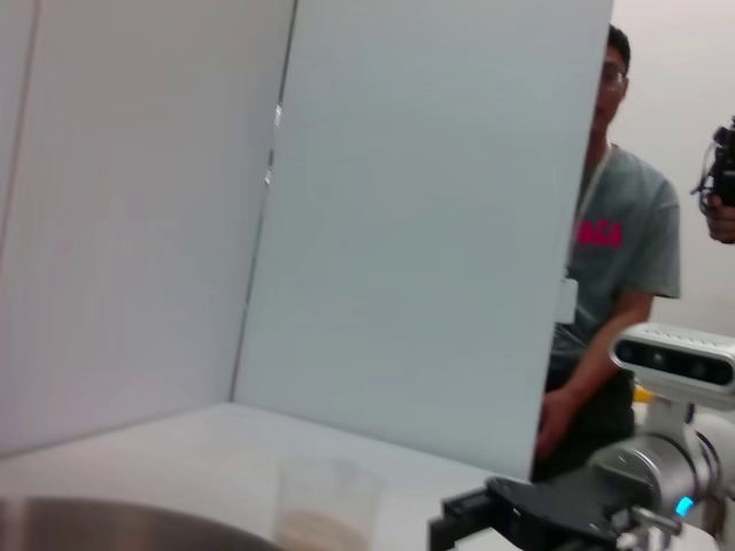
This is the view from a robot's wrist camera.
1. How far away from the viewer does the surface at (294, 185) sit? A rough figure will do.
923 mm.
2. What's the straight distance from the surface at (337, 16) over to the surface at (49, 43)? A rough figure will do.
426 mm.
3. I'd like to know the distance between the surface at (294, 185) and the surface at (438, 206). A rough figure will do.
196 mm.
4. Estimate the true distance between the surface at (206, 455) and the surface at (199, 243). A rough figure will do.
245 mm.
5. Range to the surface at (337, 16)? A rough figure will do.
906 mm.
